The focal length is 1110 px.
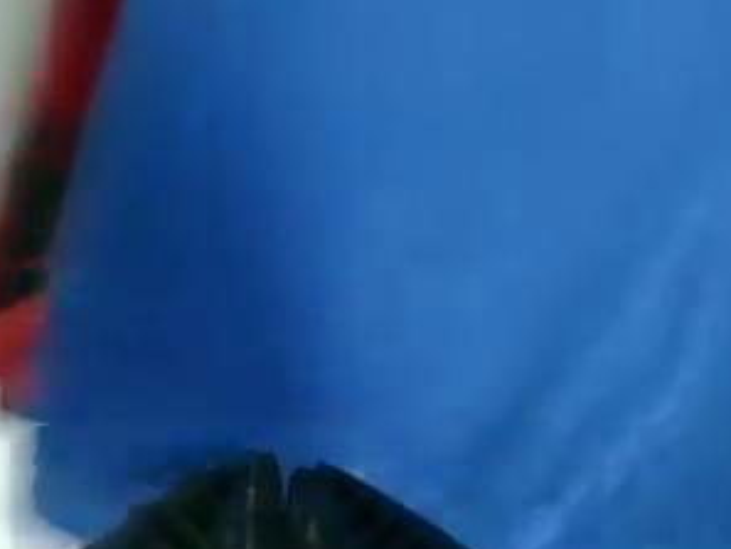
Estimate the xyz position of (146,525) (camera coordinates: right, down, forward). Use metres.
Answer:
(-0.024, 0.027, 0.118)

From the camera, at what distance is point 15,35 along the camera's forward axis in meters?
0.163

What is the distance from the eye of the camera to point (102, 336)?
0.149m

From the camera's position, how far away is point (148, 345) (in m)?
0.150

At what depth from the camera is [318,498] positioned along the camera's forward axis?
0.126 meters

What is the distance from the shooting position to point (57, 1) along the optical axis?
154mm

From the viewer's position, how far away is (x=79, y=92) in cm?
15.3

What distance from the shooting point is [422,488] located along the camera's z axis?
0.165 metres

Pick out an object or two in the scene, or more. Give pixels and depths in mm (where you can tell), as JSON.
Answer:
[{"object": "red shirt", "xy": [67, 126], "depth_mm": 155}, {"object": "blue shirt", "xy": [646, 200]}]

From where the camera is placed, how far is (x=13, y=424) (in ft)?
0.585
